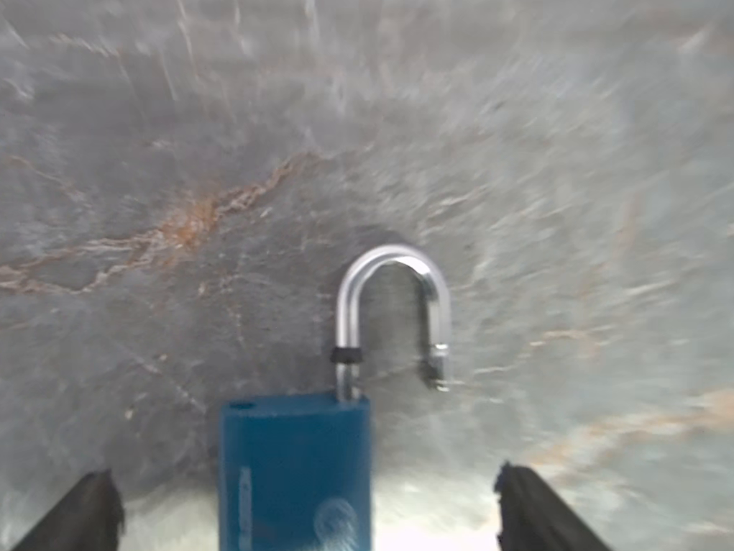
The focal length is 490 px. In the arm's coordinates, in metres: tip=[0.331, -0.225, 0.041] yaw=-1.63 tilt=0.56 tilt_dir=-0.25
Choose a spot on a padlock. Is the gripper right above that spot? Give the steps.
Padlock: at (297, 443)
Where the gripper would land: (285, 471)
Gap right in the image ≈ 0.003 m
Gap up in the image ≈ 0.006 m
Image right, in the arm's axes = (cos(yaw), sin(yaw)) = (cos(-1.63), sin(-1.63)) = (-0.059, -0.998)
Image up, in the arm's axes = (-sin(yaw), cos(yaw)) = (0.998, -0.059)
Move = gap right · image right + gap up · image up = 0.003 · (-0.059, -0.998) + 0.006 · (0.998, -0.059) = (0.006, -0.003) m
Goal = tip + move = (0.331, -0.225) + (0.006, -0.003) = (0.337, -0.228) m
Length of the move = √(0.006² + (-0.003)²) = 0.007 m
Lined up (within 0.02 m)? 0.007 < 0.02, so yes
